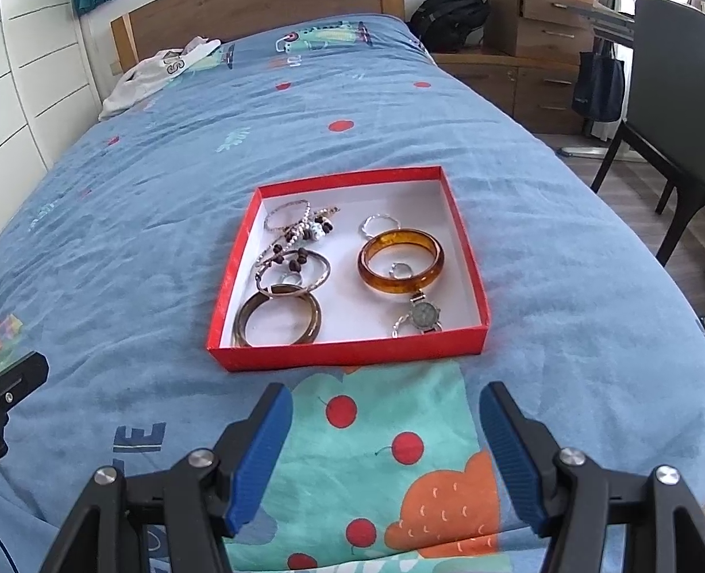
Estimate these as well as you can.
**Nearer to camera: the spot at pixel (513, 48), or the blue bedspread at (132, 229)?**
It's the blue bedspread at (132, 229).

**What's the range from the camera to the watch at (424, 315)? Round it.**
The camera is 27 centimeters from the watch at (424, 315).

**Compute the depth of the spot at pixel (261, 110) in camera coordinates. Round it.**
It's about 68 centimeters away.

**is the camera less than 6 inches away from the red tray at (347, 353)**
no

